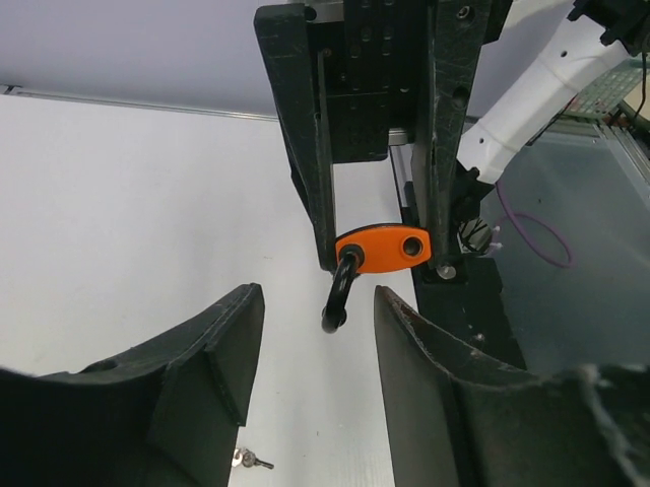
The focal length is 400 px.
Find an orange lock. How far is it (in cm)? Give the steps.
Position in the image: (387, 248)
Edges: (337, 254), (430, 242)
Span in the image = sqrt((430 - 337)^2 + (254 - 242)^2) = 94 px
Physical span: about 4.1 cm
Depth = focal length * physical span / span in the image = 400 * 4.1 / 94 = 17.4 cm
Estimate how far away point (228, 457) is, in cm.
10.2
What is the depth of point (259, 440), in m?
0.429
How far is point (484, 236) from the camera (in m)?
0.638
